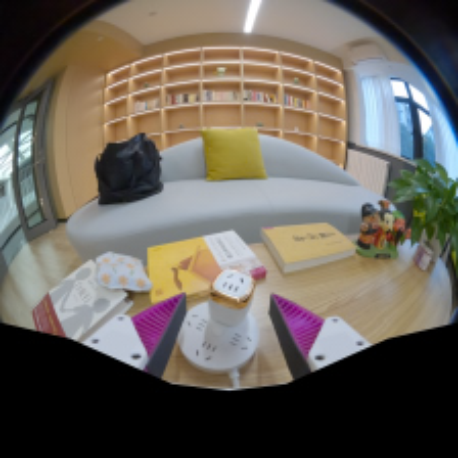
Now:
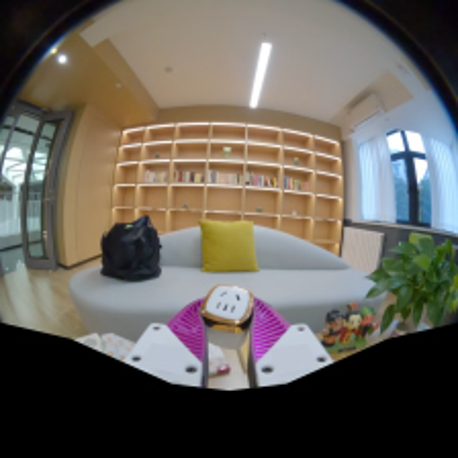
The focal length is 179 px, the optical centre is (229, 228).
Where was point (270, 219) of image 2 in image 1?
[272, 133]
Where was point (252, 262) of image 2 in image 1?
[260, 168]
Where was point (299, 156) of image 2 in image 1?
[299, 77]
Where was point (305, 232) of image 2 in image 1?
[308, 149]
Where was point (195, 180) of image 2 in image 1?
[189, 101]
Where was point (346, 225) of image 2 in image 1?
[350, 148]
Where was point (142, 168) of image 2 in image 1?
[131, 100]
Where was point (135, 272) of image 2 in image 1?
[136, 190]
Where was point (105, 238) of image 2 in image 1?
[99, 161]
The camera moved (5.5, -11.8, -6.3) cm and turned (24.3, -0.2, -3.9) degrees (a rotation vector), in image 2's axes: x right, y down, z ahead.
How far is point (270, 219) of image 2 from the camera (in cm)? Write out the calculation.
Same point in image 1: (272, 133)
Lens distortion: too large to triangulate
Estimated depth: about 276.6 cm
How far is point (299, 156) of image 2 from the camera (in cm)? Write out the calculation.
Same point in image 1: (299, 77)
Lens distortion: too large to triangulate
Estimated depth: about 273.8 cm
